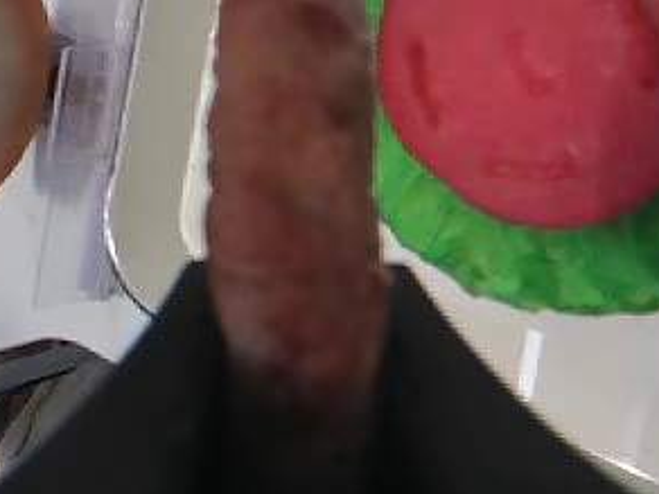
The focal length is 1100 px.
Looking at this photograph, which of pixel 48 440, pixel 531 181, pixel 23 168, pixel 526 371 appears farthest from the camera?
pixel 23 168

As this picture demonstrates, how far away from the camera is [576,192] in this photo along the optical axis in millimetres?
248

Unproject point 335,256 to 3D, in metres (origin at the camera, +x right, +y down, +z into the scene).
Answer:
(0.000, 0.001, 0.095)

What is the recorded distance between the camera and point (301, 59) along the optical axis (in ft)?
0.321

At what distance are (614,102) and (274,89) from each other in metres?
0.159

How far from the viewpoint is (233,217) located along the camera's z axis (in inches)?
3.80

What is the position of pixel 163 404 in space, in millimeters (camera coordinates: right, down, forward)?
(-13, 12, 89)

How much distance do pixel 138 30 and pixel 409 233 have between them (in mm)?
110

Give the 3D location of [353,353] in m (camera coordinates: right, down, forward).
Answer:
(0.002, 0.009, 0.097)

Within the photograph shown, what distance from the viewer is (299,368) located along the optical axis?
96mm

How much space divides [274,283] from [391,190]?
0.192 metres

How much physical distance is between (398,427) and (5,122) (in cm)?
30.3

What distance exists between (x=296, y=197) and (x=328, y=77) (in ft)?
0.038

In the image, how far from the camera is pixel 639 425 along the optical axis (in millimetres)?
281

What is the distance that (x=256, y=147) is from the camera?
0.096 meters

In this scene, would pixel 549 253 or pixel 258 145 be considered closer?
pixel 258 145

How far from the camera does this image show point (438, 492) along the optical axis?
77 millimetres

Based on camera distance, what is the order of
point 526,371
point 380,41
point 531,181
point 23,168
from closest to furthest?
point 531,181 < point 380,41 < point 526,371 < point 23,168

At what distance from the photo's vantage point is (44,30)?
368 millimetres

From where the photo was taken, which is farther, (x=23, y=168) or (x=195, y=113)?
(x=23, y=168)

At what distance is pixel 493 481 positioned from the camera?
0.078 m

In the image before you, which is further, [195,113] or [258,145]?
[195,113]

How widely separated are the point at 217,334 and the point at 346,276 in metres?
0.013
